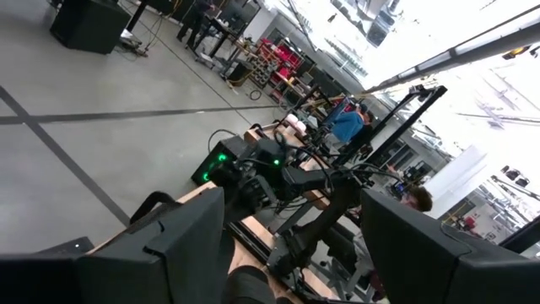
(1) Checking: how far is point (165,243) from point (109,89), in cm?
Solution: 340cm
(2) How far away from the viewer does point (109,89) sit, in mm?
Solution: 2911mm
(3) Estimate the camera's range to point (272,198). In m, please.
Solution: 0.54m
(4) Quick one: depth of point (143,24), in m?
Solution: 5.10m
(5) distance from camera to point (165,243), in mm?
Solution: 63mm
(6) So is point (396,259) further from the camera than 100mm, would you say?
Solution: no
